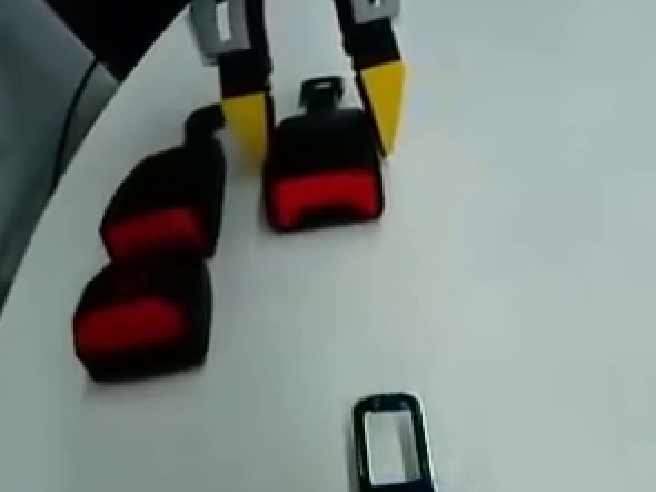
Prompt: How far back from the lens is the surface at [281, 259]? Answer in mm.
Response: 213 mm

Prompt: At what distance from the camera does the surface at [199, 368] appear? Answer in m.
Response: 0.177 m

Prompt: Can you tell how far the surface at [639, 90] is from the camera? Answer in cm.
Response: 33.6 cm

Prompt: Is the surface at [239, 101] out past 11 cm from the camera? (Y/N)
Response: Y

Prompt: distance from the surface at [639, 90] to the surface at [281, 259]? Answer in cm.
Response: 34.4 cm

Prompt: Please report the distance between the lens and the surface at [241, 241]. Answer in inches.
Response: 8.9 in

